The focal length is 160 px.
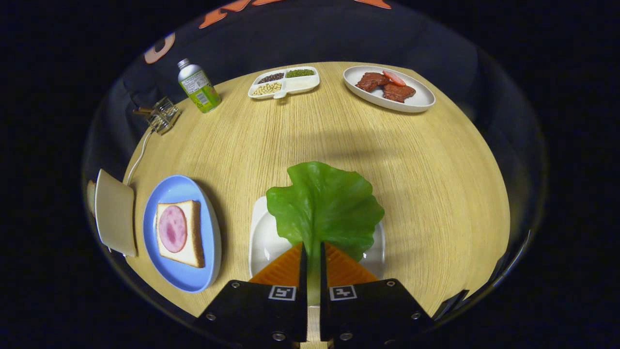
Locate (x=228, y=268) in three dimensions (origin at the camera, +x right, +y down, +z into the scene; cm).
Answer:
(-10.7, 12.6, 14.7)

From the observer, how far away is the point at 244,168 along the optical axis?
0.690ft

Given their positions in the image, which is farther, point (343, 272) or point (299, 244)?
point (299, 244)

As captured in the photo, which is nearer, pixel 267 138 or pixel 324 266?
pixel 324 266

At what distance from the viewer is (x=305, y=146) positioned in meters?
0.215

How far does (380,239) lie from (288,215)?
0.100 m

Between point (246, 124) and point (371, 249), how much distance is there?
290 millimetres

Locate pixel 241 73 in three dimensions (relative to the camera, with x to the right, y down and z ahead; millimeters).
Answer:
(-292, -492, 441)

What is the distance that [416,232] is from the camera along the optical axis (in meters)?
0.148

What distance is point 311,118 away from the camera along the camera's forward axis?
23.9cm

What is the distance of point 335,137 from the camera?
0.712 feet

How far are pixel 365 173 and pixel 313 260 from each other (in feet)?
0.417

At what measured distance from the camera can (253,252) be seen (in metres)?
0.150

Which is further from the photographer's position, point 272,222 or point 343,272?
point 272,222

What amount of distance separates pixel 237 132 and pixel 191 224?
19.0cm

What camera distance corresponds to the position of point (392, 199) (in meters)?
0.169

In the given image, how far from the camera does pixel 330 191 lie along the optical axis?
0.155m

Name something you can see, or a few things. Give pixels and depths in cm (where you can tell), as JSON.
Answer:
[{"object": "leafy greens", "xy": [325, 206], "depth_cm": 14.9}, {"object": "blue plate", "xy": [181, 271]}, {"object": "white cable", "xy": [142, 152]}, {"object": "small clear holder", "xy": [162, 116]}, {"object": "green bottle", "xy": [198, 86]}, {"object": "toaster", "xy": [116, 213]}]
